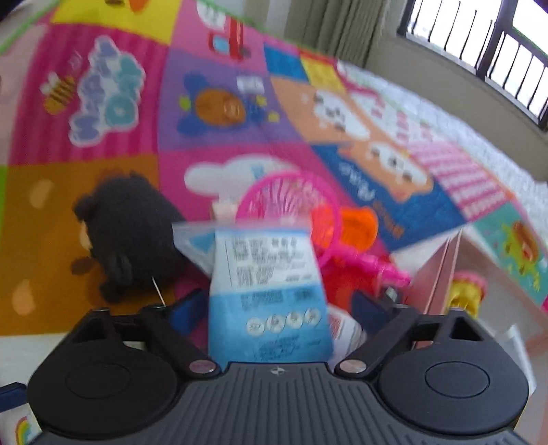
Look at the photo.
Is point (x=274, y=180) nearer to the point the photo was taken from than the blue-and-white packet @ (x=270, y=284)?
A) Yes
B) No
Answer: B) No
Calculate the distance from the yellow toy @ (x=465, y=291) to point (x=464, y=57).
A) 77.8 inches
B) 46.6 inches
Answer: A) 77.8 inches
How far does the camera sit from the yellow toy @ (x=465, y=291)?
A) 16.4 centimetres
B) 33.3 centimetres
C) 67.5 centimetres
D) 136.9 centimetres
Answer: A) 16.4 centimetres
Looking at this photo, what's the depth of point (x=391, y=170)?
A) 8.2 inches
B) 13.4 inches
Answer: B) 13.4 inches
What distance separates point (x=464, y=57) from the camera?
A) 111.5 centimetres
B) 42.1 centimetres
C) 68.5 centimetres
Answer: A) 111.5 centimetres
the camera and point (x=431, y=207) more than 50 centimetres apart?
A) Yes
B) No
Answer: B) No
